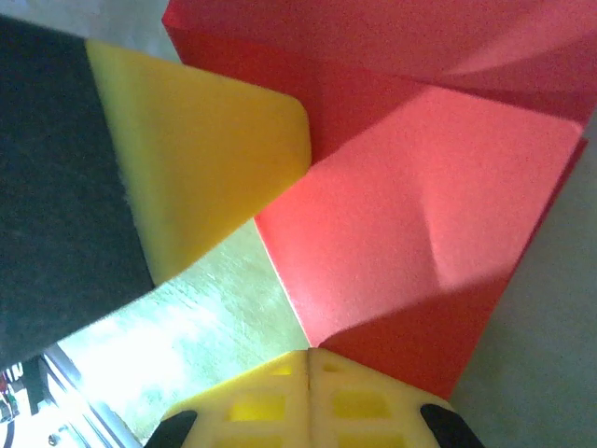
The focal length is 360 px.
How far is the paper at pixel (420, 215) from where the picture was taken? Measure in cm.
6.8cm
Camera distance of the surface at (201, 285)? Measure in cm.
11.9cm
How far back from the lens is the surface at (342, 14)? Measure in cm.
6.9cm
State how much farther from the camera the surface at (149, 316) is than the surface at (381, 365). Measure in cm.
6.6cm
